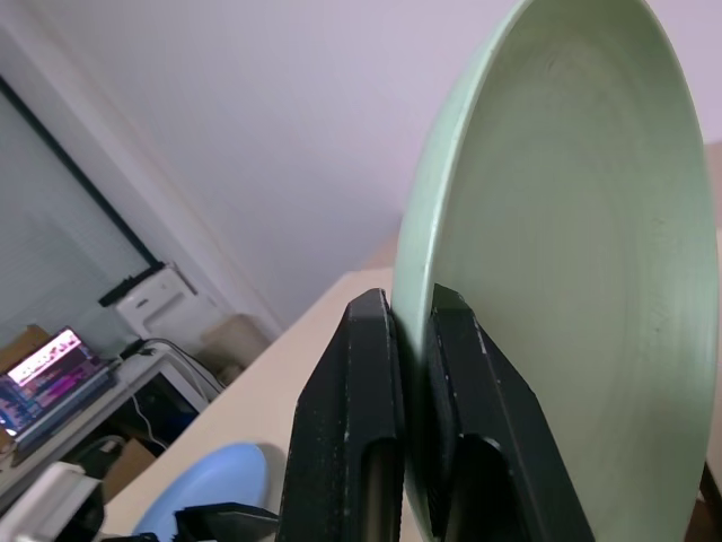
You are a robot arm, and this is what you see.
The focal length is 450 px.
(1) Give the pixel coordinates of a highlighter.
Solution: Not visible.
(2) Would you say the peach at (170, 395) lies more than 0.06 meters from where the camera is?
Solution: Not in the image.
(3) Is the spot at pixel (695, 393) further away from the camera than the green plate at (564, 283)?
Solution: Yes.
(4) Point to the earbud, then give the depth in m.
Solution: Earbud not visible.
